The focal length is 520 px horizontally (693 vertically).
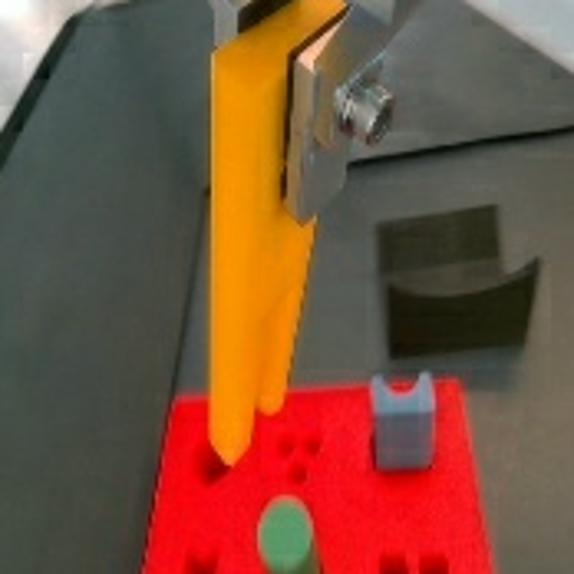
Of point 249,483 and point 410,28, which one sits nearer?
point 249,483

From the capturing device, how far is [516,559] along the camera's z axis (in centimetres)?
37.8

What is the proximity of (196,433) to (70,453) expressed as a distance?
0.327 ft

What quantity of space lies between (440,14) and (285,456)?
448 mm

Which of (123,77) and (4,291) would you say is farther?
(123,77)

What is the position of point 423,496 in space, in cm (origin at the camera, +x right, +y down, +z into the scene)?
(9.2, 10.6, 35.9)

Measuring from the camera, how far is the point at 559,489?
0.400 m

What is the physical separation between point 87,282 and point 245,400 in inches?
12.96

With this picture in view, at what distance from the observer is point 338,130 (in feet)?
0.385

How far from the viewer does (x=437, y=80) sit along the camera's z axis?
0.625 meters

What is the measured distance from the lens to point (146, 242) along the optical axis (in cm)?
55.1

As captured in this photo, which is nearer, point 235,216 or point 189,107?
point 235,216

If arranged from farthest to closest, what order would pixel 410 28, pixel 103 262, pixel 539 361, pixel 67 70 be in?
pixel 410 28
pixel 67 70
pixel 103 262
pixel 539 361

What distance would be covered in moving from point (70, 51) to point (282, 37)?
1.810 feet

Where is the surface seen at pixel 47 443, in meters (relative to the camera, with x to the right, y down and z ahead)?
(-0.186, 0.091, 0.390)

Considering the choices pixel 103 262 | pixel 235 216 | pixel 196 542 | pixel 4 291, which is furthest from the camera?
pixel 103 262

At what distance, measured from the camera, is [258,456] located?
39.3cm

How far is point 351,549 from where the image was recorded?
347 millimetres

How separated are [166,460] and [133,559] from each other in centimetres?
6.5

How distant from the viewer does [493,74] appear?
0.619 metres

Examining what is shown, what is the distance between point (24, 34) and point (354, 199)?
0.619 meters

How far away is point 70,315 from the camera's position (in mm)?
448

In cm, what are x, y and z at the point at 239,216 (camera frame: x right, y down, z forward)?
(-1.3, -1.4, 13.7)
